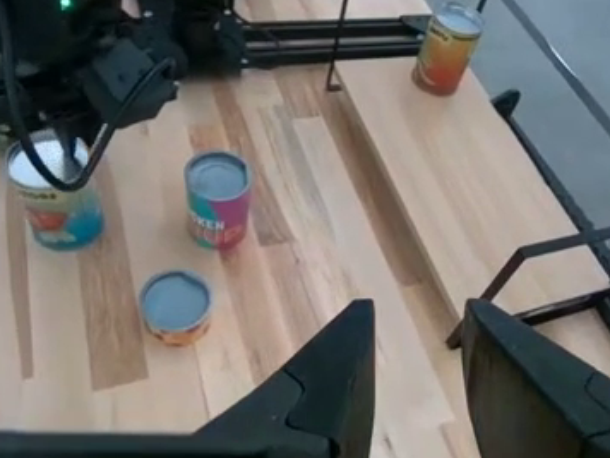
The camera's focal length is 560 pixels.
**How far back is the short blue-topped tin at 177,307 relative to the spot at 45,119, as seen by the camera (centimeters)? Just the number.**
8.1

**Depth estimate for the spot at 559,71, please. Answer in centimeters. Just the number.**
242.5

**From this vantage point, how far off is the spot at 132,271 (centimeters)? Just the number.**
58.0

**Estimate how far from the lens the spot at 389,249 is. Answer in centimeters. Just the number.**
63.5

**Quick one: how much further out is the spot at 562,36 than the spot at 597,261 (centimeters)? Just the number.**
199.5

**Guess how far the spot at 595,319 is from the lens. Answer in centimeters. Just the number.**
61.1

